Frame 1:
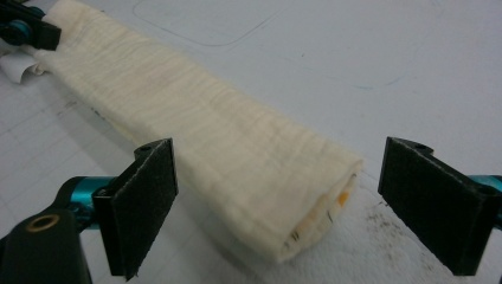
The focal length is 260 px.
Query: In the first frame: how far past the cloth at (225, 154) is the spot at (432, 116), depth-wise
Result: 3.2 cm
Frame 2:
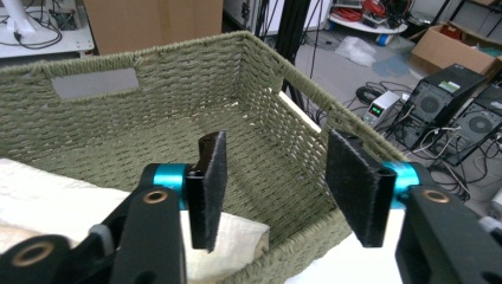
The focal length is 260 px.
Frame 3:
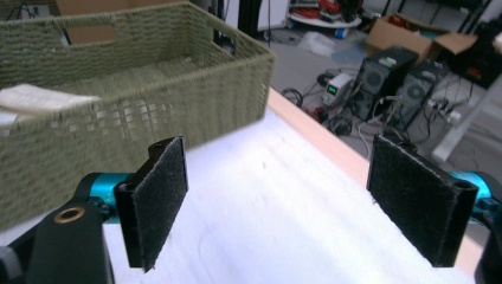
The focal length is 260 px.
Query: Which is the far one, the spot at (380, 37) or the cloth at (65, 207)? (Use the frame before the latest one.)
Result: The spot at (380, 37)
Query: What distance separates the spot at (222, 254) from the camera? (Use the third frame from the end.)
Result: 12.4 cm
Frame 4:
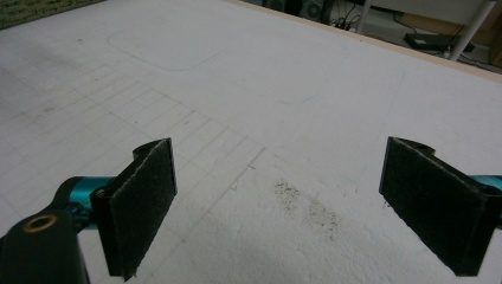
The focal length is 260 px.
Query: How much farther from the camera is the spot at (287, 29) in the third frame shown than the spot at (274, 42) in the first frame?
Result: 242.6 cm
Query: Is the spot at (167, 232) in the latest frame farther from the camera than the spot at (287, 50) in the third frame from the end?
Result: Nope
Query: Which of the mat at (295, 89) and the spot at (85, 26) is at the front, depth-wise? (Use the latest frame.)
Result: The mat at (295, 89)
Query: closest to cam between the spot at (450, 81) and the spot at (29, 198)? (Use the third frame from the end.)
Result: The spot at (29, 198)
